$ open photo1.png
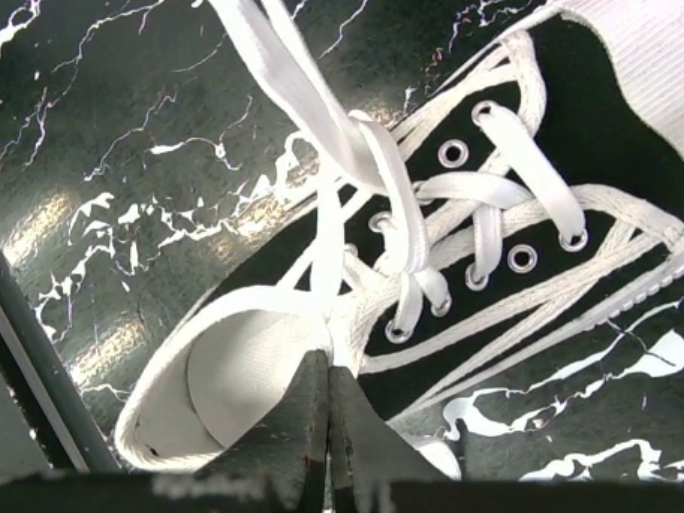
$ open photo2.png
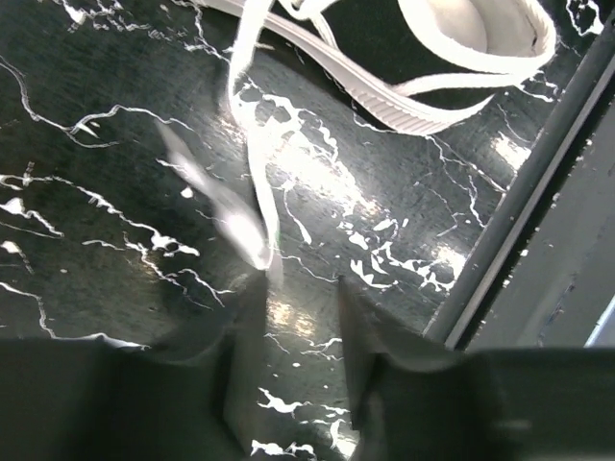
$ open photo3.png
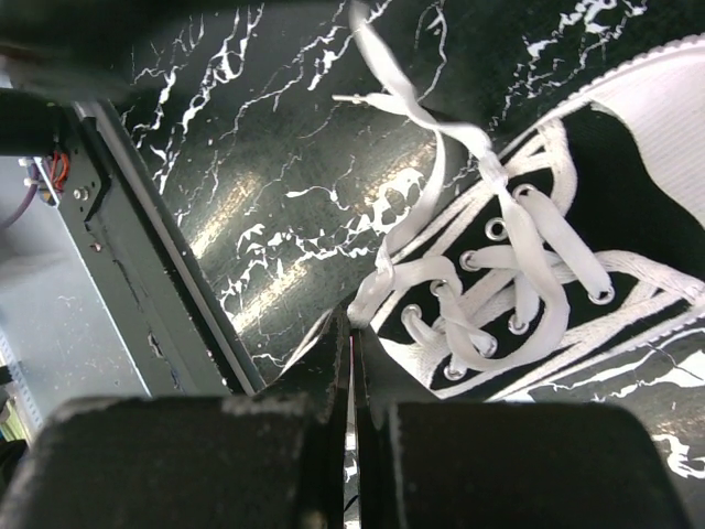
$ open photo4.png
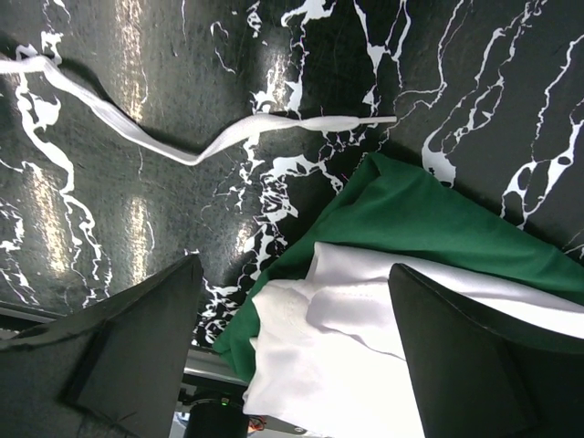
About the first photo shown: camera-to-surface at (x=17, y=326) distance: 328 millimetres.
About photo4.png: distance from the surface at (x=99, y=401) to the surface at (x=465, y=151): 189 millimetres.
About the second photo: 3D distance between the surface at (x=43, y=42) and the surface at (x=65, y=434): 209 millimetres.
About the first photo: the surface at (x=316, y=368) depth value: 133 millimetres.
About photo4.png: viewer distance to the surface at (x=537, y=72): 161 millimetres.
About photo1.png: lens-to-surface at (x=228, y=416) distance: 229 millimetres.
